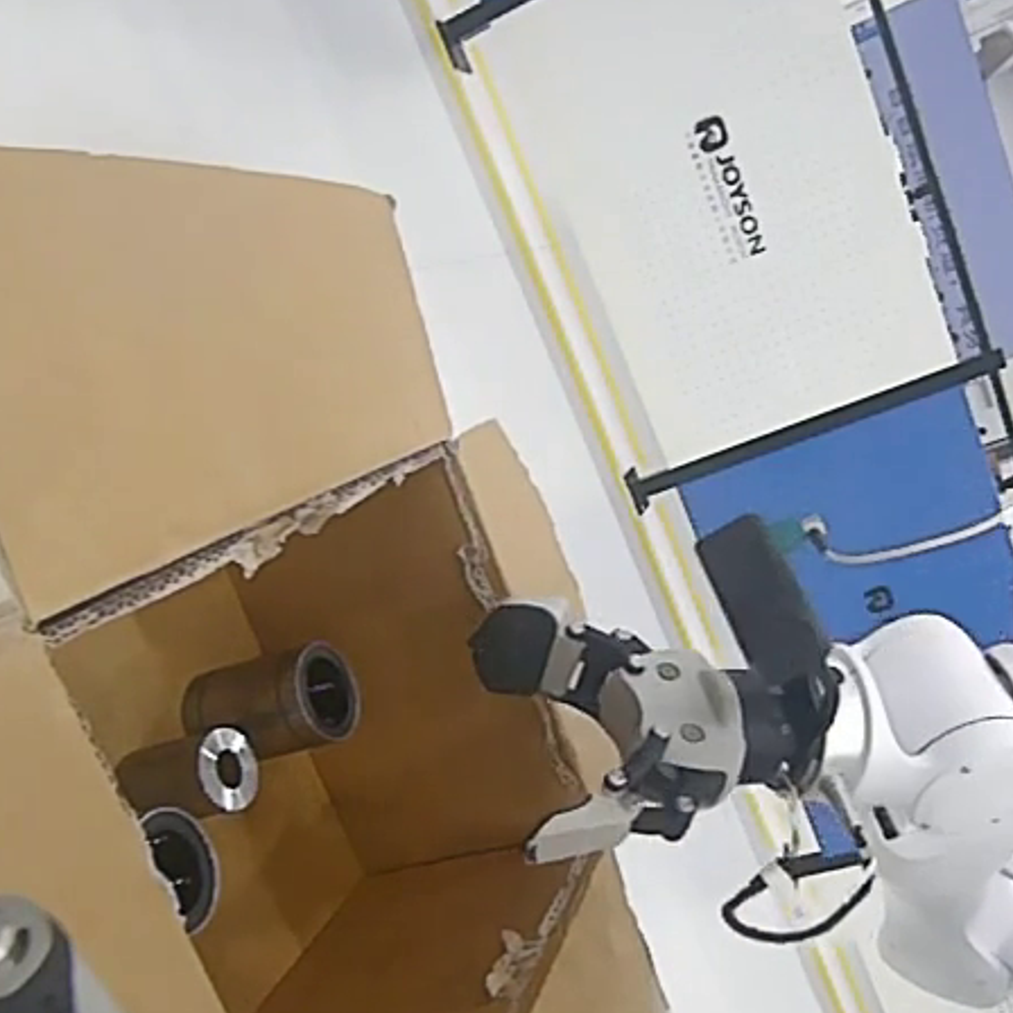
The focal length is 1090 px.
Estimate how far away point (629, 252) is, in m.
2.95
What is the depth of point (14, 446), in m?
0.26
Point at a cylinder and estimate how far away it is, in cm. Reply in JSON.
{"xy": [295, 699], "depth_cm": 51.0}
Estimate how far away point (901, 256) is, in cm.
279.4
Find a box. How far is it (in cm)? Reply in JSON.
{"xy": [184, 367], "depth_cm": 33.2}
